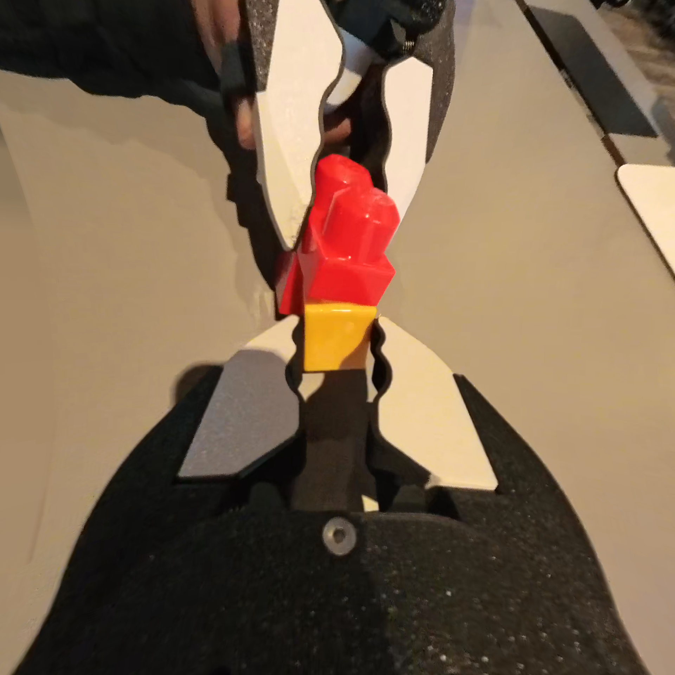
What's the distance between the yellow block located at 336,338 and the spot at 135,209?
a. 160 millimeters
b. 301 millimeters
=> a
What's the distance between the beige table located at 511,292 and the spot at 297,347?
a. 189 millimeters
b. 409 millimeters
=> a
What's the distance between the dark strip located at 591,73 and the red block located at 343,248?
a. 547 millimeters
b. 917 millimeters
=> a
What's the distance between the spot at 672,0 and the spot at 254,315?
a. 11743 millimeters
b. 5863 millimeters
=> b
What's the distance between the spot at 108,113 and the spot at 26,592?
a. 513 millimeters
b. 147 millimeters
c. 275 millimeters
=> c
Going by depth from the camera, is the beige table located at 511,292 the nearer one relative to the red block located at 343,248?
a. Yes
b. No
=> b
